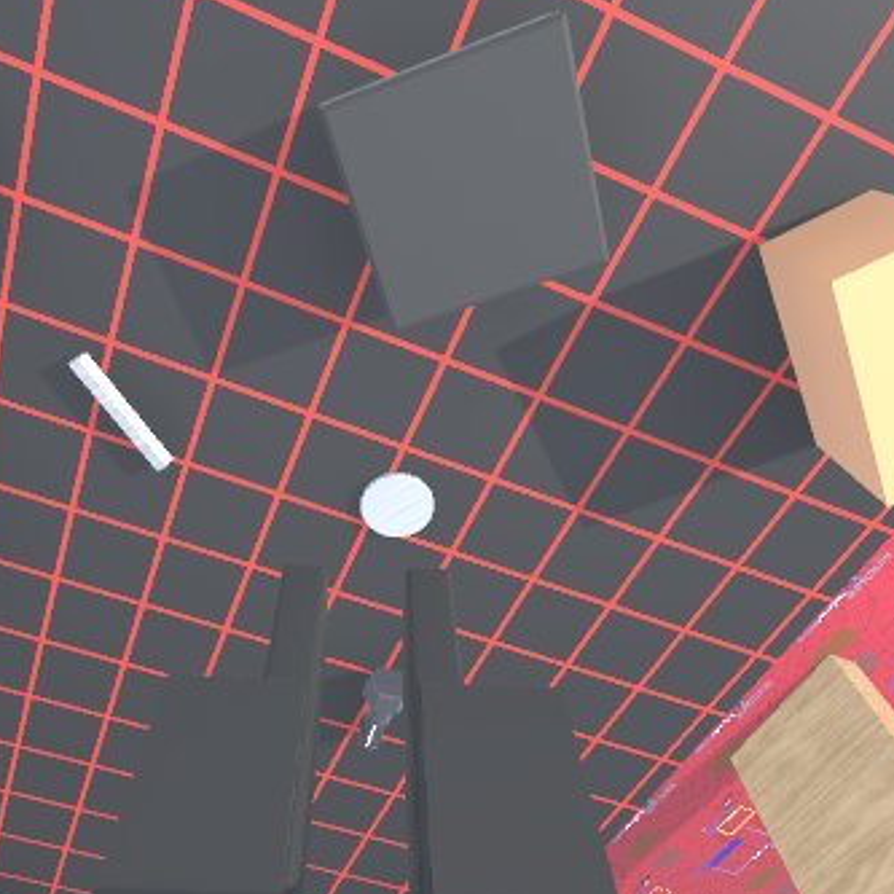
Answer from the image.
how much to nudge the hand left or right for the block at 889,342
(in centimetres) Number only. Use signs: + is right. -> +10.2
Would the jaws have to travel up or down in the wrist-cam image to be aimed directly at the bolt? -> down
how far do I still have to push forward to be even with the block at 471,173
(in centimetres) Number only. -> 6.1
How far above or below the gripper's pointing line does the block at 889,342 sit in the in-hand camera (centimetres)? Number only. Count up as positive. -> +2.3
Left of the end effector or right of it, where's the block at 471,173? -> right
hand lined up w/ the coin to within 1 centimeter? Reply YES or NO. -> NO
